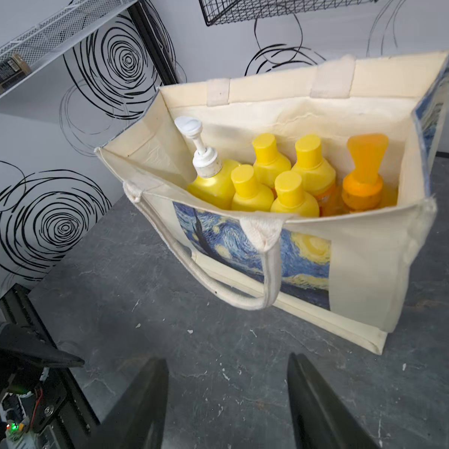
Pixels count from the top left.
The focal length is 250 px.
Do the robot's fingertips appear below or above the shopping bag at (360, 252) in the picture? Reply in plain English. In the picture, the robot's fingertips are below the shopping bag at (360, 252).
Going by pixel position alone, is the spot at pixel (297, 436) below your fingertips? Yes.
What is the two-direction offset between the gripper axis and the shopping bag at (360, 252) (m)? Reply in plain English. In the gripper's own frame, pointing the fingers straight at the shopping bag at (360, 252) calls for a shift of 0.112 m to the right and 0.028 m down.
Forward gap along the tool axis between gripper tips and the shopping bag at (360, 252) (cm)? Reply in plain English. Moving straight along its axis, the tool tip reaches the level of the shopping bag at (360, 252) after 11.9 cm.
